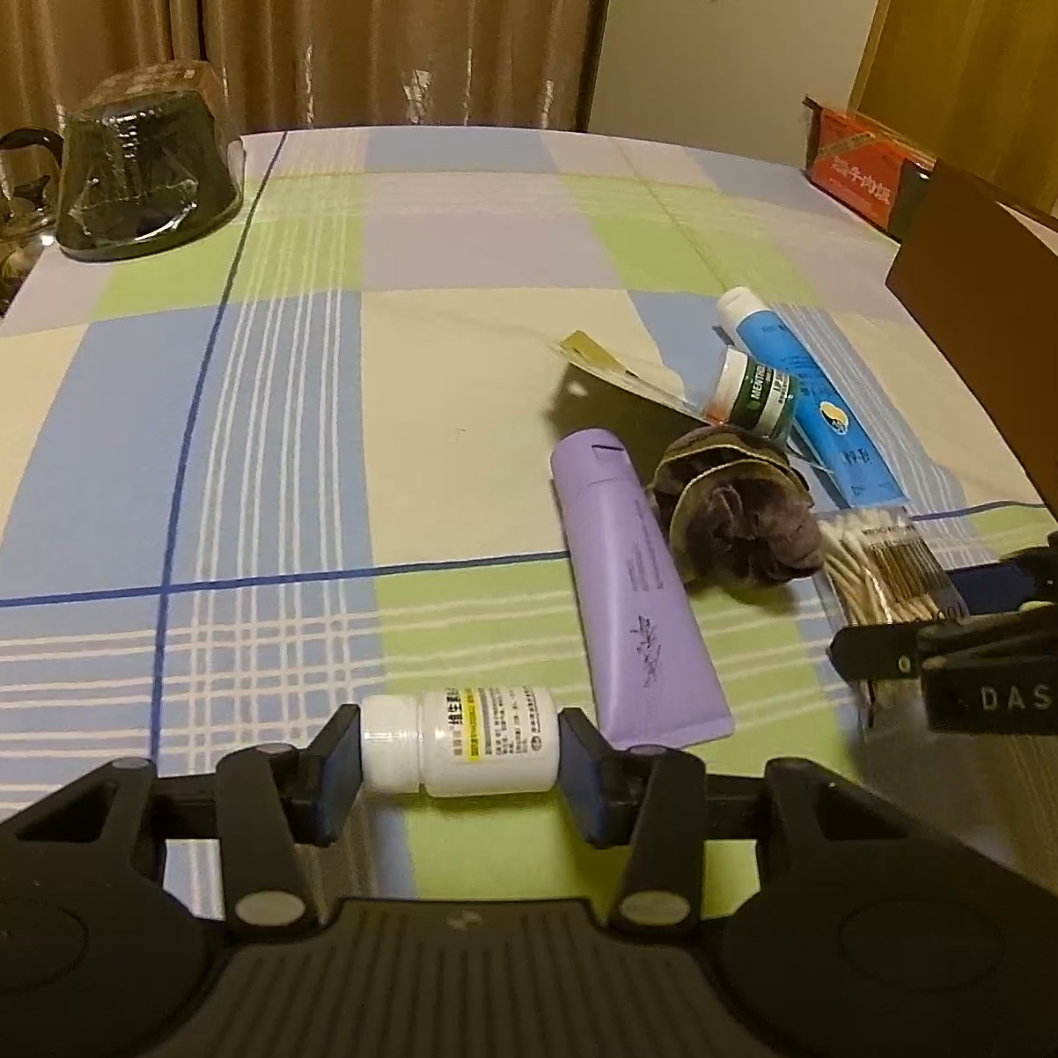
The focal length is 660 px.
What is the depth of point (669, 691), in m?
0.183
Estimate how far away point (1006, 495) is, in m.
0.265
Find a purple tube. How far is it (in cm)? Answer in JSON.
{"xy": [650, 665], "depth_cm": 18.5}
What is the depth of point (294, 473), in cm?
23.4
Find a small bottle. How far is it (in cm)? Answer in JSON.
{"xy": [459, 740], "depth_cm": 14.0}
